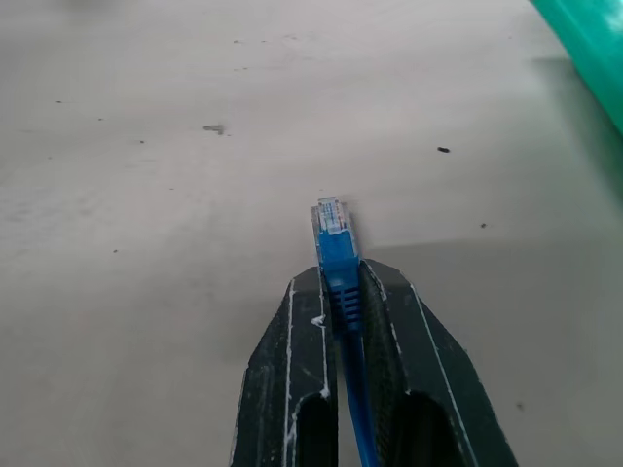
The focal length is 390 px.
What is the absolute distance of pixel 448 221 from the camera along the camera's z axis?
0.114 meters

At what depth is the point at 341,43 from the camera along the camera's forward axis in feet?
0.546

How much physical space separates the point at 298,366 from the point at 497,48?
156mm

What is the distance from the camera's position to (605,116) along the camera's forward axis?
131mm

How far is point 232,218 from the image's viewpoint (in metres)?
0.121

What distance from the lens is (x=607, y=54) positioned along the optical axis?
11.3 cm

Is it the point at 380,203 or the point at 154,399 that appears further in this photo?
the point at 380,203

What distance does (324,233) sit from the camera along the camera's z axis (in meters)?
0.100

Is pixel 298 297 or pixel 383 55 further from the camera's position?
pixel 383 55

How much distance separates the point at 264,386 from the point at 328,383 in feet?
0.034

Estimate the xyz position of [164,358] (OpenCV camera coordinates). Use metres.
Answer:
(-0.037, 0.032, 0.098)

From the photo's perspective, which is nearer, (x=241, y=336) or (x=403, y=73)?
(x=241, y=336)

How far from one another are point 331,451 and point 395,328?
0.023 metres

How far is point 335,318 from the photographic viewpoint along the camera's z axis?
3.62 inches

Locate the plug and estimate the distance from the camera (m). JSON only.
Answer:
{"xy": [333, 226], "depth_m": 0.102}

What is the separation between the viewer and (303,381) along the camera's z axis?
0.061 m

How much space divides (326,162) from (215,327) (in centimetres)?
6.4

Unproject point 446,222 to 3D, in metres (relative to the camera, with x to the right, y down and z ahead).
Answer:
(0.042, -0.003, 0.114)
